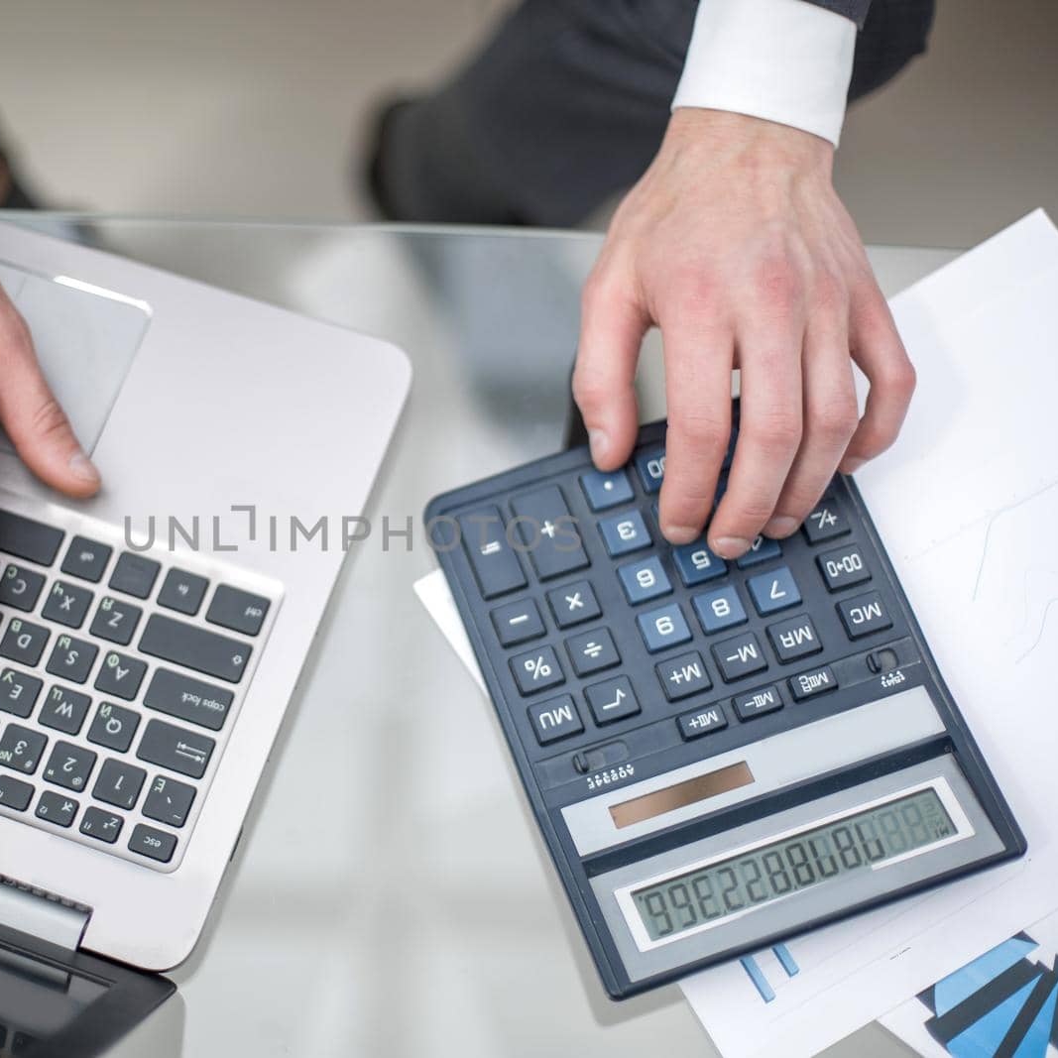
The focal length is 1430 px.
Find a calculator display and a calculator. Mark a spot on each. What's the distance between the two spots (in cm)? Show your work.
Calculator display: at (793, 865), depth ≈ 52.2 cm
Calculator: at (711, 714), depth ≈ 53.0 cm
Gap across the image ≈ 6.1 cm
Depth gap = 53.0 − 52.2 = 0.8 cm
Distance = √(gap across the image² + depth gap²) = √(6.1² + 0.8²) = 6.2 cm
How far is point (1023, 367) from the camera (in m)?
0.575
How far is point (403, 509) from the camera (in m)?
0.590
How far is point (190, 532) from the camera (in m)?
0.553
